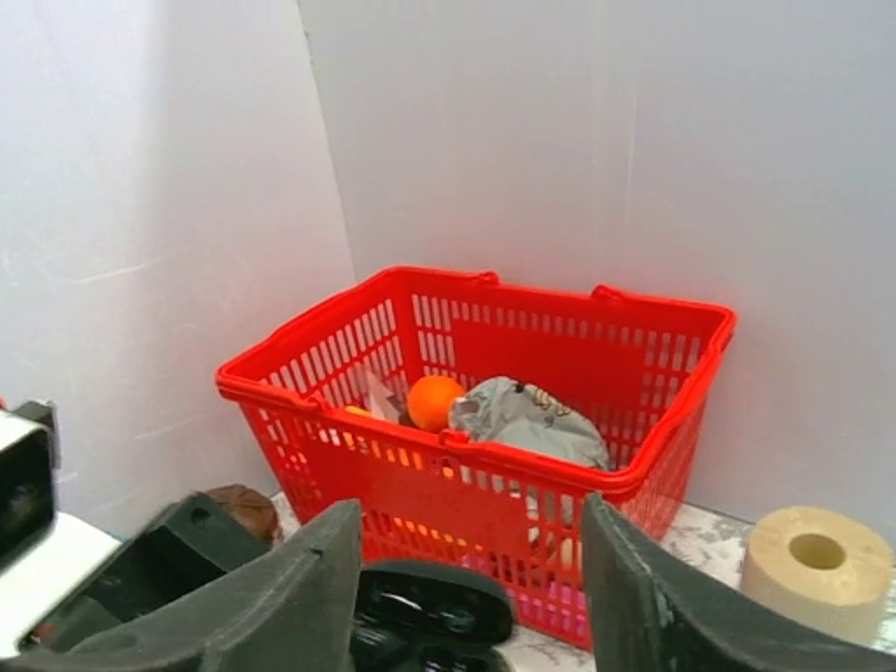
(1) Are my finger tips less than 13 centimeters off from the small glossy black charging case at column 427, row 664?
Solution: yes
